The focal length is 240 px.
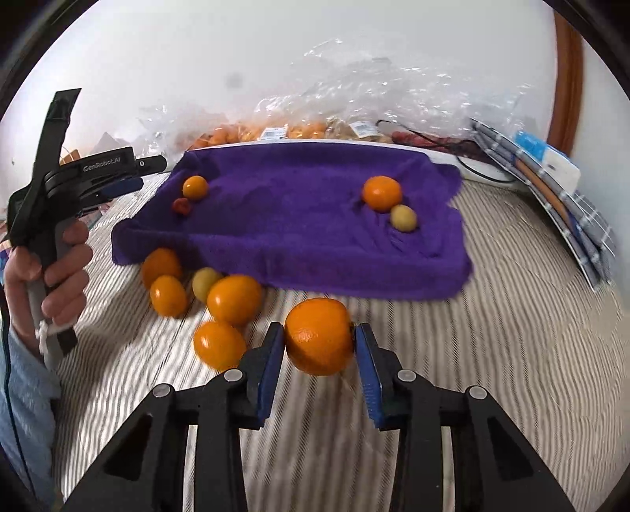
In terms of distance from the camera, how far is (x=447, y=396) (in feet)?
0.223

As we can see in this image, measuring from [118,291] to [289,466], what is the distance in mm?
234

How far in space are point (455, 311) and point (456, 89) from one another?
0.400 metres

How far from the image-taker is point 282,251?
162 millimetres

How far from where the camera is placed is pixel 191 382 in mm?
133

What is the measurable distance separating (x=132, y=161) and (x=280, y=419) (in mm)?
220

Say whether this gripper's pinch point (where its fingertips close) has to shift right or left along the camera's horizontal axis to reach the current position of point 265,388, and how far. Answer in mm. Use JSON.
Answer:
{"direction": "left", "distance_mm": 20}

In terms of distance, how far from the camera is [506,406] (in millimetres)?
105

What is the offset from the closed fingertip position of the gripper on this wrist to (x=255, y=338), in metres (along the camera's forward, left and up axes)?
(0.028, 0.045, -0.012)

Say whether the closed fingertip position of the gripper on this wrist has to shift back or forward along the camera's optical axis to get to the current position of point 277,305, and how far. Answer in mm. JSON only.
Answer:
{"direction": "forward", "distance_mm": 47}

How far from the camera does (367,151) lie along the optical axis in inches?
11.29

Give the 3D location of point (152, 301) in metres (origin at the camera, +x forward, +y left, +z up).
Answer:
(0.155, 0.130, -0.026)

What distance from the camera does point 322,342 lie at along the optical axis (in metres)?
0.104

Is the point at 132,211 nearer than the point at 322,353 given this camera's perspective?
No

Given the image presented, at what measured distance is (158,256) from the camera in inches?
6.92

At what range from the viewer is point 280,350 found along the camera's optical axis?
106 mm

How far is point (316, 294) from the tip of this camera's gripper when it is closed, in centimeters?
5.3

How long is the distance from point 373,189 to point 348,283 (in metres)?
0.109

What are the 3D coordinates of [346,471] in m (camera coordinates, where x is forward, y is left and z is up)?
(0.096, -0.014, -0.110)

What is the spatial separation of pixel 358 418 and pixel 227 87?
58.5 cm

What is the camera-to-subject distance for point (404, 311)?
16.6 centimetres

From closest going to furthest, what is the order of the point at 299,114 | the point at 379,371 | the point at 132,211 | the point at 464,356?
the point at 379,371 < the point at 464,356 < the point at 132,211 < the point at 299,114

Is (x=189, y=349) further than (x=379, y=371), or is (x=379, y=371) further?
(x=189, y=349)

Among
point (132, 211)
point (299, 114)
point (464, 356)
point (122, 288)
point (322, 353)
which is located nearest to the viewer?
point (322, 353)

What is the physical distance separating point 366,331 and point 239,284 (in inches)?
3.63

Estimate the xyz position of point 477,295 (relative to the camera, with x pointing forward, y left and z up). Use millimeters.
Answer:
(168, -129, -23)

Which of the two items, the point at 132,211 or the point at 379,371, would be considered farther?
the point at 132,211
